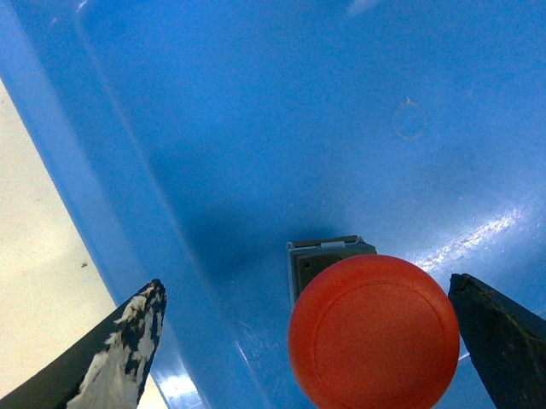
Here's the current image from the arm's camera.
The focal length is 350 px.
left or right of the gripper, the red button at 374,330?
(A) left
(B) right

(B)

